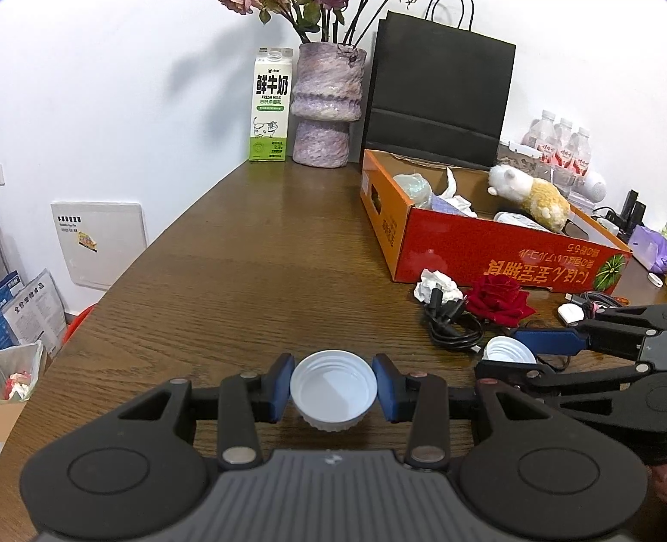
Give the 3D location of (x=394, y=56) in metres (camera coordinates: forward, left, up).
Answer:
(0.475, -0.108, 0.385)

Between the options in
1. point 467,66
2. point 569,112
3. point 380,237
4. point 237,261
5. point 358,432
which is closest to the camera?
point 358,432

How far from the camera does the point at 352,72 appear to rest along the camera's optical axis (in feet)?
1.631

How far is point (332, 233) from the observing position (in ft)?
1.162

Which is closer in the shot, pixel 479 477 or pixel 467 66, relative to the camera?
pixel 479 477

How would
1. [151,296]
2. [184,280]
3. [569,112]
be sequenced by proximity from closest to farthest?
[151,296], [184,280], [569,112]

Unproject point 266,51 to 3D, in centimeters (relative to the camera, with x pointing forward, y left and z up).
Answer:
(51.0, 12.9, 42.8)

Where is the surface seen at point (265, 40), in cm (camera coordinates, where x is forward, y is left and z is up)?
(55.5, 14.6, 50.1)

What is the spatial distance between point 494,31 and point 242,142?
0.639 m

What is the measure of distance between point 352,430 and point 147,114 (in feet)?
2.718

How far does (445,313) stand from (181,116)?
731mm

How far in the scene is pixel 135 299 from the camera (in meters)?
0.225

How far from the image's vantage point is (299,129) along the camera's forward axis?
57.9 cm

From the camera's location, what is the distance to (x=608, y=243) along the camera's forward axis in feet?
1.056

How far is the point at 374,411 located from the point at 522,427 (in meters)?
0.119

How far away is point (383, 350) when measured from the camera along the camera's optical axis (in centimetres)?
21.3

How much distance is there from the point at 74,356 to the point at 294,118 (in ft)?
1.871

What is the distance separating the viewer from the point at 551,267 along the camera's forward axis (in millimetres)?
278

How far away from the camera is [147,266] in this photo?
0.265m

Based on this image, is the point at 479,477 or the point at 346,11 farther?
the point at 346,11

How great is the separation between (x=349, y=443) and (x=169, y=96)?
2.634ft

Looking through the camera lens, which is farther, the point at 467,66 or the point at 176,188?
the point at 176,188

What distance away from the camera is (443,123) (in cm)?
53.3
